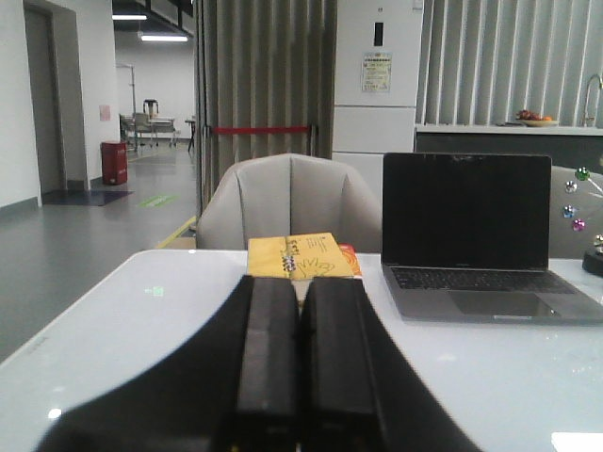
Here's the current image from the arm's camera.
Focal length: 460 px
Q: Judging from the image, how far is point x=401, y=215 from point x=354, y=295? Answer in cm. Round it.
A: 75
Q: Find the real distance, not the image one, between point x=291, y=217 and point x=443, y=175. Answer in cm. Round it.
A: 49
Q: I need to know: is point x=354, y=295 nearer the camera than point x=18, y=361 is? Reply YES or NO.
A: YES
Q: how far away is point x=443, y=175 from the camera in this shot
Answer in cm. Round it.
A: 83
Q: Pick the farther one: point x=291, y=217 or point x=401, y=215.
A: point x=291, y=217
